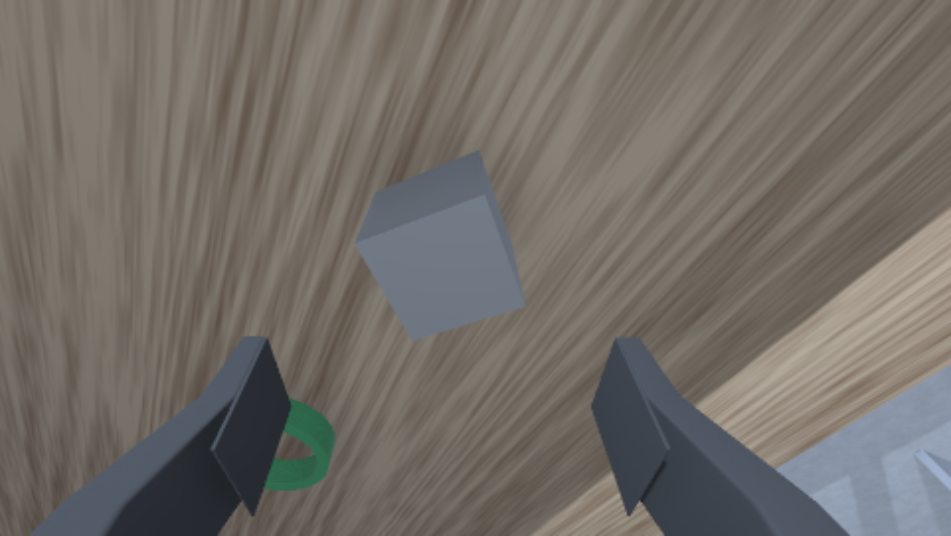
**Robot self-check: advance 20 centimetres in gripper direction; still short of point (42, 208)? Write 1 for yes and 0 for no.**
0

**Please identify which of the block at (441, 248) and point (455, 40) is closest to the gripper fingertips.**
The block at (441, 248).

**Straight-line distance, gripper fingertips to point (770, 232), in cm? Round it. Write numbers in words.**
Twenty-three centimetres.

**side-to-side offset of point (42, 208) from fingertips
(Unit: cm) Round it. Write numbers in words.**
Left twenty-two centimetres.

